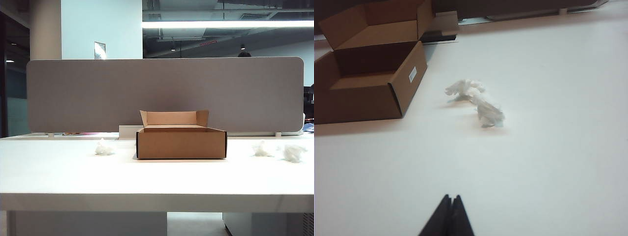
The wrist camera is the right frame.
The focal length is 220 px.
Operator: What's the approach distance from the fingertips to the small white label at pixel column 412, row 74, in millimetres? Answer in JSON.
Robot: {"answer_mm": 323}
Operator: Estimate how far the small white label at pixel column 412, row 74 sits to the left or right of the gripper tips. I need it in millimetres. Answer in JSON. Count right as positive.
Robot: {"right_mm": -109}
